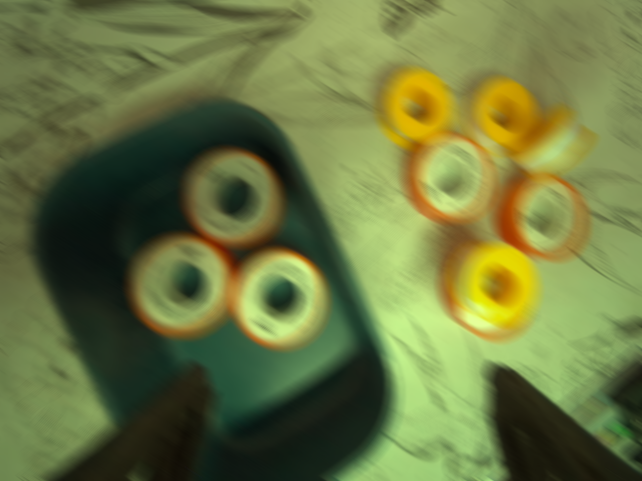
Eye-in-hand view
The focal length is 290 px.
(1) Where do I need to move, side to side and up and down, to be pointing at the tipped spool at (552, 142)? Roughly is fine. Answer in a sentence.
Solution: To center the tipped spool at (552, 142) on the tool axis, the gripper moves 16 centimetres right and 3 centimetres up.
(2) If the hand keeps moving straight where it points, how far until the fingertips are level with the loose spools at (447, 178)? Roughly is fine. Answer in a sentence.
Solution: Ignoring sideways offset, the loose spools at (447, 178) are ahead of the fingertips along the gripper's axis by 20 centimetres.
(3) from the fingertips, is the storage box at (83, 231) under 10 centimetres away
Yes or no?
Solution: No
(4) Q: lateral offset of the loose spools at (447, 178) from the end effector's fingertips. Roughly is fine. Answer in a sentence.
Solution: The lateral shift required before the jaws line up with the loose spools at (447, 178) is 9 centimetres right.
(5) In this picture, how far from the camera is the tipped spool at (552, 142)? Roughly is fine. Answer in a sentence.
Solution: The depth at the tipped spool at (552, 142) is 23 centimetres.
